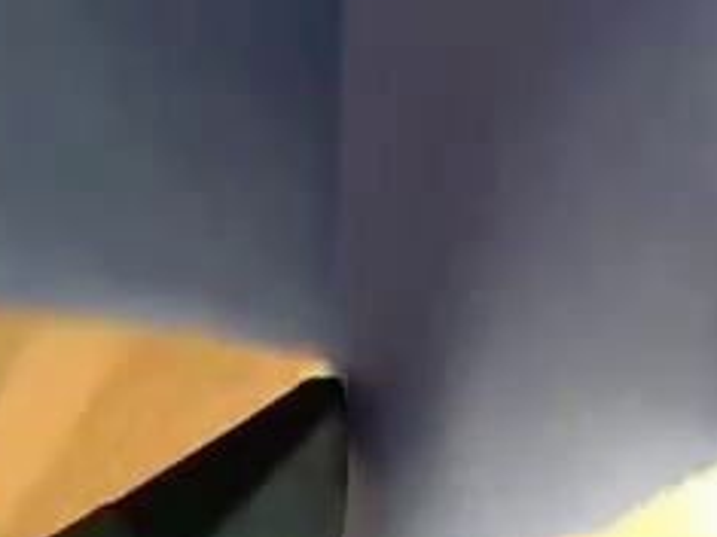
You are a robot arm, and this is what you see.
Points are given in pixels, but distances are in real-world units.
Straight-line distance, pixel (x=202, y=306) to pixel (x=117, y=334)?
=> 1.4 centimeters
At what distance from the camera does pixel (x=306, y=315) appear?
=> 17.8 centimeters
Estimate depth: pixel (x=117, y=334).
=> 17.1 centimeters
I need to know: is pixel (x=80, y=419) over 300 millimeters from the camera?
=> no
